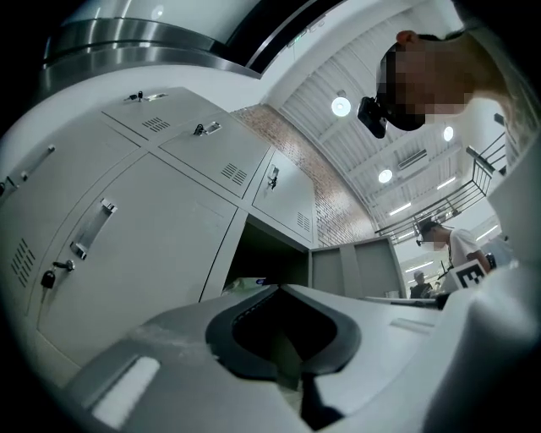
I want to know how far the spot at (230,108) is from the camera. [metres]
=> I'd estimate 1.267 metres.
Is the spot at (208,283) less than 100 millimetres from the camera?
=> Nope.
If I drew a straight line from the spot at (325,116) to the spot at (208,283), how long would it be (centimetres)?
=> Best guess: 451.5 centimetres.
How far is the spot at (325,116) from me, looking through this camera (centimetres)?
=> It's roughly 301.2 centimetres from the lens.
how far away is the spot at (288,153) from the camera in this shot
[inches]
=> Its depth is about 68.8 inches.
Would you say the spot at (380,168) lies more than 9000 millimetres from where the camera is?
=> Nope.
